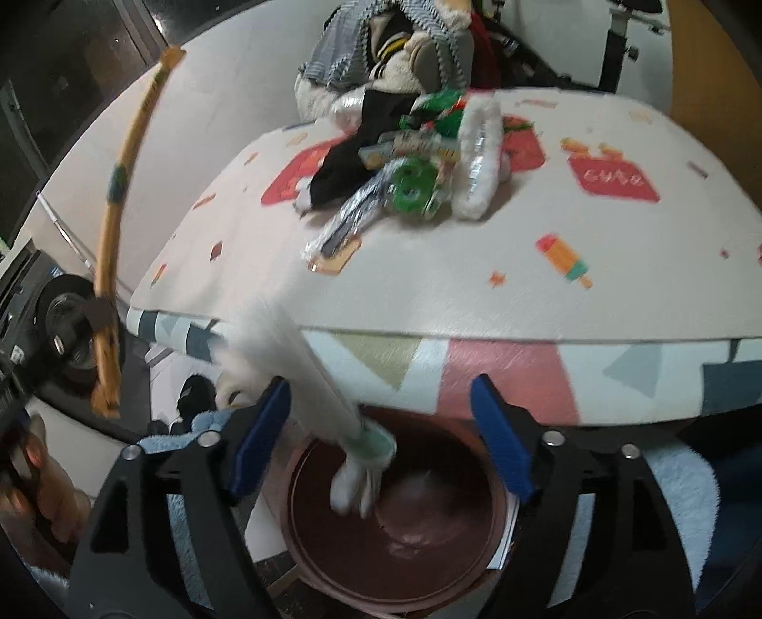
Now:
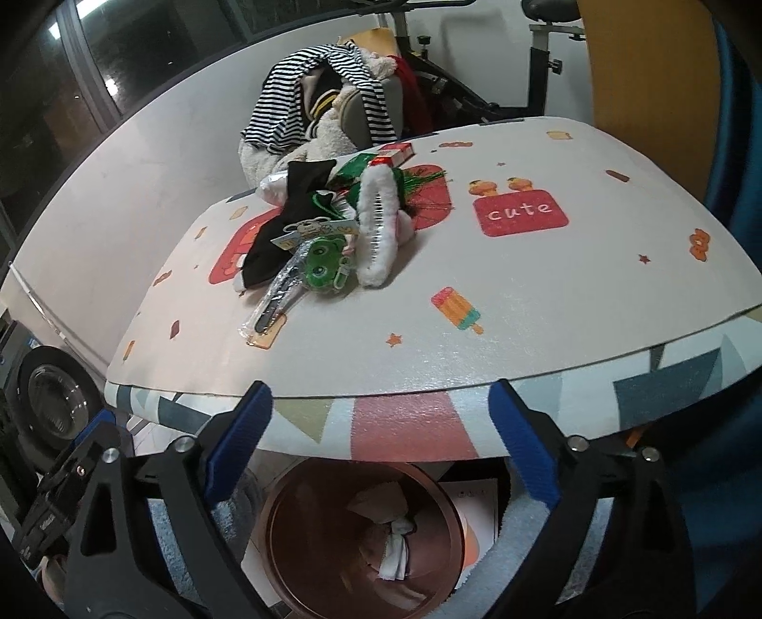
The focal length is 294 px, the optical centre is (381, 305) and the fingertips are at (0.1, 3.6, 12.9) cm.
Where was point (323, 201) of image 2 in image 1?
[411, 125]
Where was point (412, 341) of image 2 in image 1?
[516, 284]
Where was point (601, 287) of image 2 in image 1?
[692, 269]
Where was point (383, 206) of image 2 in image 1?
[488, 136]
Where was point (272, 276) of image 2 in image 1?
[344, 197]
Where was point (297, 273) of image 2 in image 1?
[378, 195]
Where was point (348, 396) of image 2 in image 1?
[441, 337]
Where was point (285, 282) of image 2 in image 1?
[363, 203]
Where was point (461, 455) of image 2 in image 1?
[562, 419]
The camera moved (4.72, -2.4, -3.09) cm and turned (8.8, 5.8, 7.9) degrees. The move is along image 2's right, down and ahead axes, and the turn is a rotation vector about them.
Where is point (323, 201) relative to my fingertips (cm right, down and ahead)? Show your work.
Match in image 1: (411, 125)
Lens distortion: too large to triangulate
Depth ≈ 32.3 cm
Right of the camera ≈ -6.8 cm
Down from the camera ≈ -12.2 cm
From the fingertips = (right, down, depth) - fingertips = (-6.8, -12.2, 32.3) - (0.1, 3.6, 12.9) = (-6.9, -15.8, 19.4) cm
Is that point where the fingertips would close? no
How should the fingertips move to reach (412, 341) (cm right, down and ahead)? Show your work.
Match in image 1: (516, 284)
Lens distortion: too large to triangulate
Depth ≈ 22.0 cm
Right of the camera = (x - centre x) · depth / focal length = (412 - 381) · 22.0 / 294 = 2.3 cm
Down from the camera = (y - centre y) · depth / focal length = (341 - 305) · 22.0 / 294 = 2.7 cm
From the fingertips = (right, down, depth) - fingertips = (2.3, 2.7, 22.0) - (0.1, 3.6, 12.9) = (2.2, -0.9, 9.1) cm
Is that point where the fingertips would close? no
